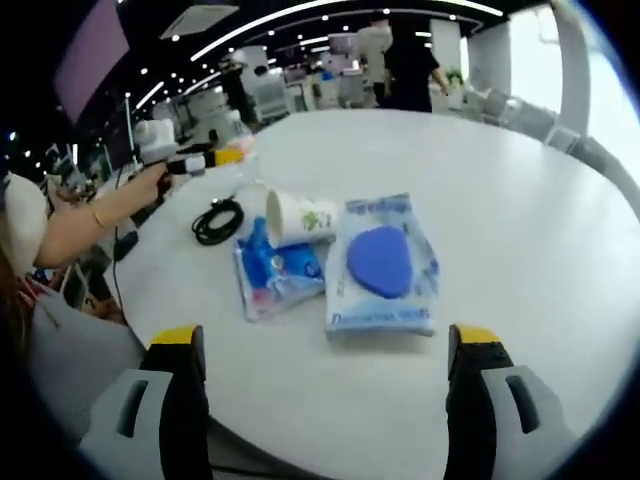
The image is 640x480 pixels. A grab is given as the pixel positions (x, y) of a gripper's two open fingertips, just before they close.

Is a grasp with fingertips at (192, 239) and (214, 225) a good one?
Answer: Yes

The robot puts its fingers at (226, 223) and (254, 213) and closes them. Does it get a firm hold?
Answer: Yes

